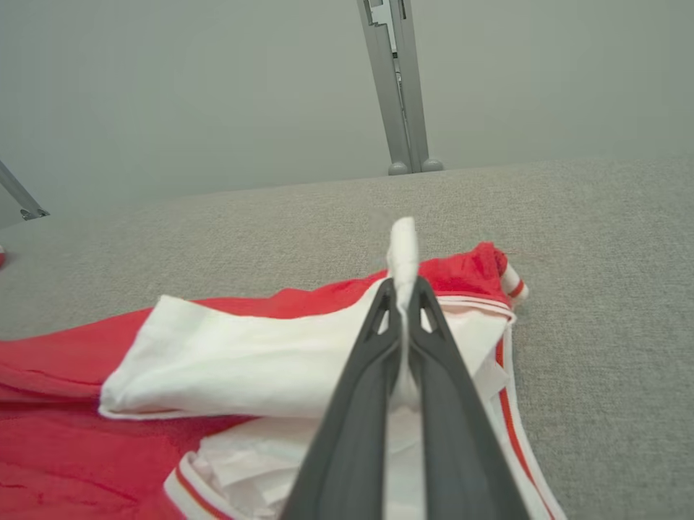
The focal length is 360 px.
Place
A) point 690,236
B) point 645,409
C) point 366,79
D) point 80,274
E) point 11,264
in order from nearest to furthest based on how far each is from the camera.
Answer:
point 645,409 → point 690,236 → point 80,274 → point 11,264 → point 366,79

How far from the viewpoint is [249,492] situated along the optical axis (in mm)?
134

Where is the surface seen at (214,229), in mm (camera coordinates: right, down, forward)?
(-123, -29, 351)

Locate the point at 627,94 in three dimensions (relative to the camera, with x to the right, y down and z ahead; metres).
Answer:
(0.422, -0.251, 0.480)

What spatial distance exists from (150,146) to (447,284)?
802 mm

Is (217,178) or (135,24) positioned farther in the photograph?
(217,178)

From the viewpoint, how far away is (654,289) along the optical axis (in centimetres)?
17.5

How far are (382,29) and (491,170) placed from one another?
1.118ft

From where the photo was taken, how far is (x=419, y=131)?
61.8 cm

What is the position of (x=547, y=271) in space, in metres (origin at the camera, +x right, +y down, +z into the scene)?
(0.122, 0.007, 0.203)

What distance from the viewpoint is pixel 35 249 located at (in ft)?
1.41

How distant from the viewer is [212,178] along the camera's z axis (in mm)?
797

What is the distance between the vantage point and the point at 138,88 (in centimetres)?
69.9

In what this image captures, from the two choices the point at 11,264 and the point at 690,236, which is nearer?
the point at 690,236

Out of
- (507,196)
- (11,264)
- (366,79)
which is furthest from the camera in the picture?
(366,79)

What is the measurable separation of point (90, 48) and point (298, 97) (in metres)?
0.39

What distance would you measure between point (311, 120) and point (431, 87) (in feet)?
0.73

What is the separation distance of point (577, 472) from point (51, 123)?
1.05 metres

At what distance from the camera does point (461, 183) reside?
0.32 m

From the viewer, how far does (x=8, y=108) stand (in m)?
0.81

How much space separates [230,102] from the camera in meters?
0.67

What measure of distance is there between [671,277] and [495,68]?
457 millimetres

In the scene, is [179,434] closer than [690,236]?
Yes
